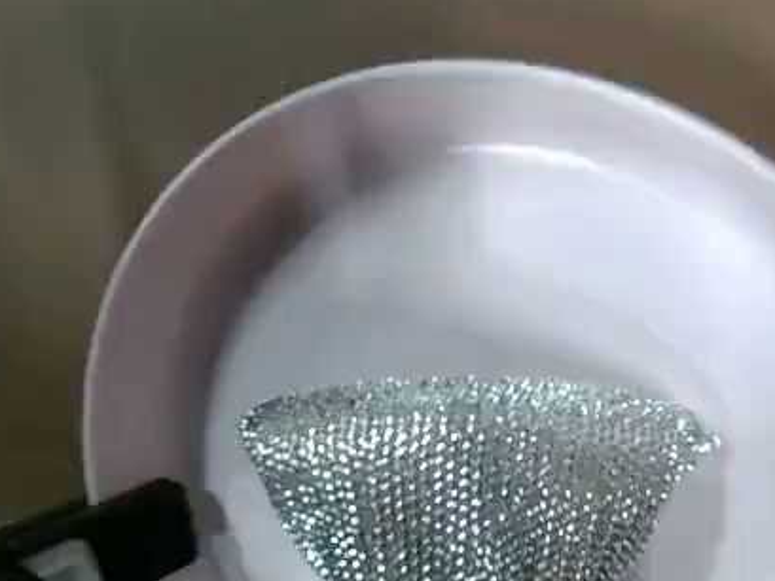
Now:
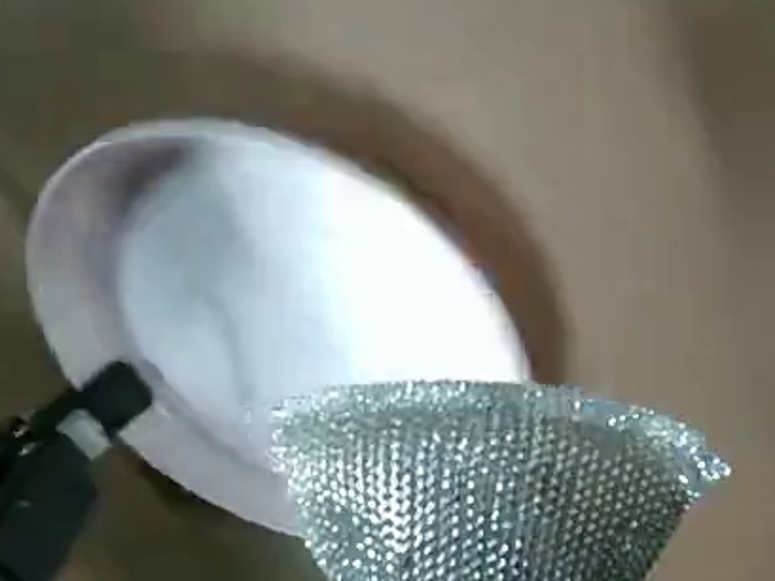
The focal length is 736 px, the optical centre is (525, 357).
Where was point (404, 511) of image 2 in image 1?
moved
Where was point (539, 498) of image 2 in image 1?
moved
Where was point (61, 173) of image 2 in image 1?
[251, 122]
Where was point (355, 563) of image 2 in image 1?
moved
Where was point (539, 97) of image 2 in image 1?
out of view
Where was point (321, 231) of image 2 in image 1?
[628, 329]
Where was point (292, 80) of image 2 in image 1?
[699, 59]
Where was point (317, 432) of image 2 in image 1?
moved
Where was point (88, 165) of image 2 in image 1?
[297, 123]
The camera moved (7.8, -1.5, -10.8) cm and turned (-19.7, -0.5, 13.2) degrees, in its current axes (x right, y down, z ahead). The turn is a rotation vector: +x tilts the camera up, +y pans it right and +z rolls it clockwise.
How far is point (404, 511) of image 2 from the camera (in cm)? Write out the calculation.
Same point in image 1: it moved, so can't triangulate
Depth by eye ≈ 11.5 cm
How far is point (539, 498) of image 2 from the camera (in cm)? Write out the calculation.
Same point in image 1: it moved, so can't triangulate
Depth by eye ≈ 11.5 cm
